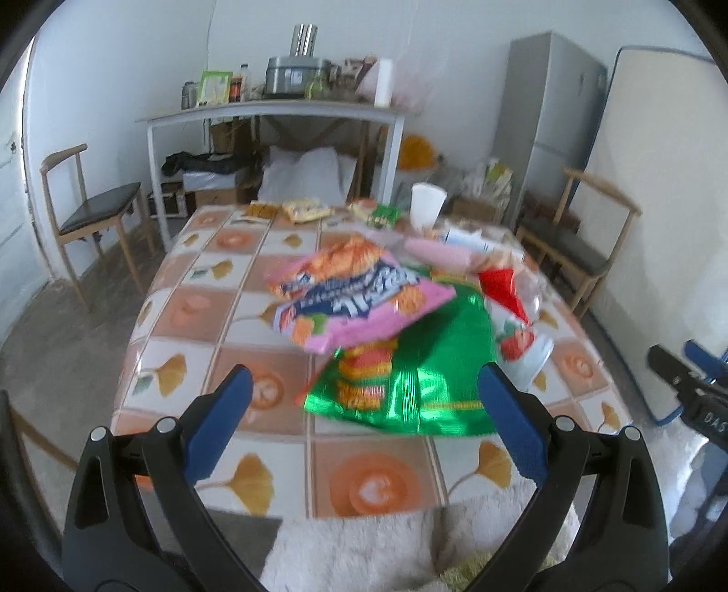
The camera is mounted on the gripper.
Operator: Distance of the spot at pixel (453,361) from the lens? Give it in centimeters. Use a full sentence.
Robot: The range from the camera to the spot at pixel (453,361) is 19.6 cm.
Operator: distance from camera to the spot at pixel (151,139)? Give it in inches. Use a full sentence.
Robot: The spot at pixel (151,139) has a depth from the camera of 33.7 in.
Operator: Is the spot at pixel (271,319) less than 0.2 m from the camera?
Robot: No
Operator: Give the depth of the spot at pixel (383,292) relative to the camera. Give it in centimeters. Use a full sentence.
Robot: The spot at pixel (383,292) appears at a camera distance of 21.1 cm.
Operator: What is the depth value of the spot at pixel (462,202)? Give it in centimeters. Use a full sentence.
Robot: The distance from the camera to the spot at pixel (462,202) is 152.2 cm.
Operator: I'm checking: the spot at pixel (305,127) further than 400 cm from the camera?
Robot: No
